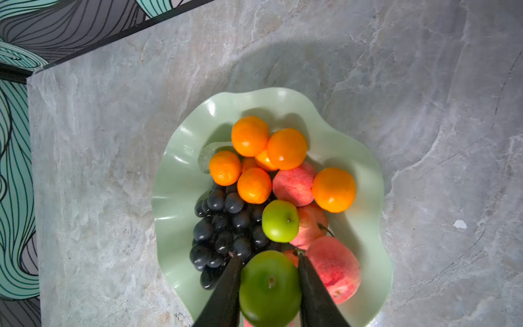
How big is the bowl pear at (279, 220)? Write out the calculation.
True size ≈ 3.0 cm
Edge pixels: (261, 219), (299, 222)
Apparent size = √((299 - 261)² + (222 - 219)²) = 38 px
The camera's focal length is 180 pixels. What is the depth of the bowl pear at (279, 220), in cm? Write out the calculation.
Distance = focal length × true size / apparent size = 180 × 3.0 / 38 = 14.2 cm
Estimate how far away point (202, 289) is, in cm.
20.2
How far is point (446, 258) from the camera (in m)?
0.16
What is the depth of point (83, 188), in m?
0.37
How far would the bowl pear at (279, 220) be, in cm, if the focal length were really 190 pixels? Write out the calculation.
Distance = focal length × true size / apparent size = 190 × 3.0 / 38 = 15.0 cm
